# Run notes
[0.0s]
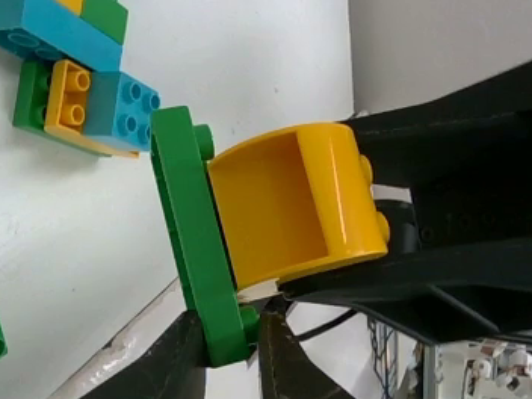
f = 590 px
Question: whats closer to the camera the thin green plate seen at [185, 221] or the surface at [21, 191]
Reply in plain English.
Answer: The thin green plate seen at [185, 221], I think.

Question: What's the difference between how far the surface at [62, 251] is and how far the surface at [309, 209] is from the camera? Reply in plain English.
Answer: Something like 183 mm.

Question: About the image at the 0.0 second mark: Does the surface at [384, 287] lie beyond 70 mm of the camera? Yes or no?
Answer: Yes.

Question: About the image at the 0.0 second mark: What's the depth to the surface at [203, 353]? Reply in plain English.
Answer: It's roughly 126 mm from the lens.

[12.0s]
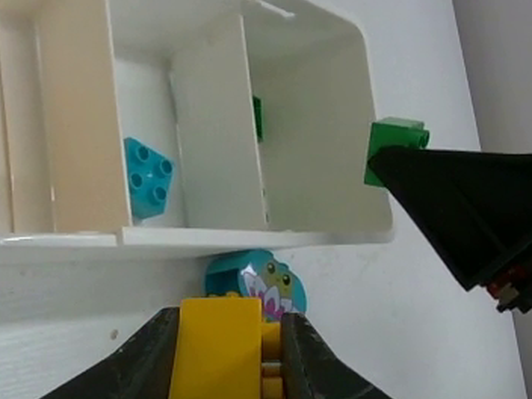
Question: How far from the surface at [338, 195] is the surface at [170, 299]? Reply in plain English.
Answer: Best guess: 126 mm.

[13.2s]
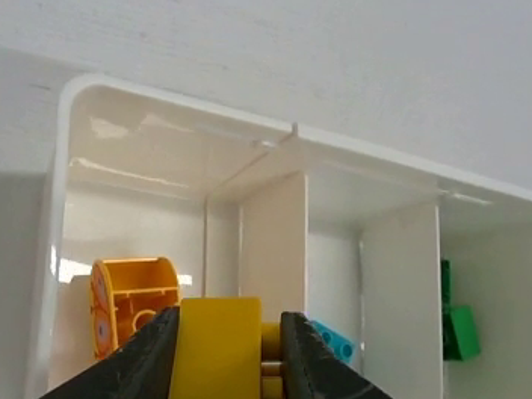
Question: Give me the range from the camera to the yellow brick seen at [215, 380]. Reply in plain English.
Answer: I'd estimate 120 mm.

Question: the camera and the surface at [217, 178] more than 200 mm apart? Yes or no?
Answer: Yes.

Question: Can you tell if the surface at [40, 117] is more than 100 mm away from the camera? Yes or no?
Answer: Yes.

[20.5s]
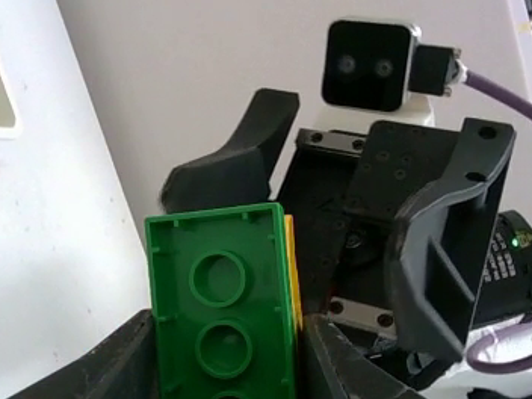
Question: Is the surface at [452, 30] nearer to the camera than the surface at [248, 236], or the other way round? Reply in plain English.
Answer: Looks like the surface at [248, 236].

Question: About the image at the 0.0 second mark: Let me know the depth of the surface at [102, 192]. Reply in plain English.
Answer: I'd estimate 344 mm.

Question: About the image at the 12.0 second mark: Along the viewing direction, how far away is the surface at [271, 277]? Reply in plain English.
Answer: It's 359 mm away.

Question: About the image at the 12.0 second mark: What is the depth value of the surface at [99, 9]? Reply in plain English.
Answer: The camera is 268 mm from the surface at [99, 9].

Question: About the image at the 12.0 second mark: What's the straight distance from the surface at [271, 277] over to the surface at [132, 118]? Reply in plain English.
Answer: ~124 mm

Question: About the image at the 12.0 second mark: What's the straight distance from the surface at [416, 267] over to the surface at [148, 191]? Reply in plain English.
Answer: I'd say 329 mm.

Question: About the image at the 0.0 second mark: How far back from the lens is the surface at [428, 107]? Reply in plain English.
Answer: Roughly 168 mm.

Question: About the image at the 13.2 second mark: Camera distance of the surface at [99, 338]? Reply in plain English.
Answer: 260 mm or so.

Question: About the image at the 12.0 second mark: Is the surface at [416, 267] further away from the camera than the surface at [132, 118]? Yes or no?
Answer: Yes.

